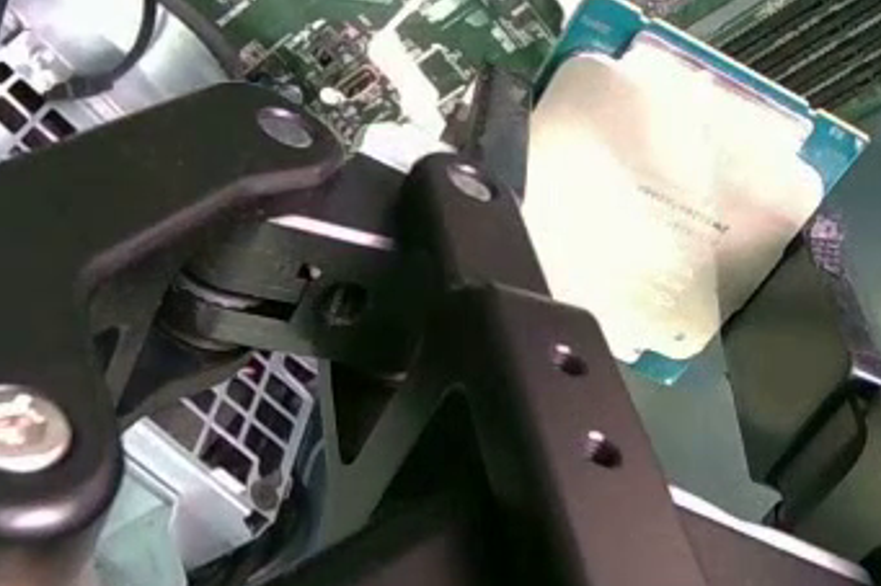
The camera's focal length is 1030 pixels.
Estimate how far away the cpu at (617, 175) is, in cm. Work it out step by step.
Real span ≈ 4.3 cm
Opposite edges: (527, 124), (774, 265)
Span in the image = √((774 − 527)² + (265 − 124)²) = 284 px
Depth = focal length × real span ÷ span in the image = 1030 × 4.3 ÷ 284 = 15.6 cm
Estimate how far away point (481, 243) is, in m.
0.102
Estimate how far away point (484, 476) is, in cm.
8.0
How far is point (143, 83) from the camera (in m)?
0.344
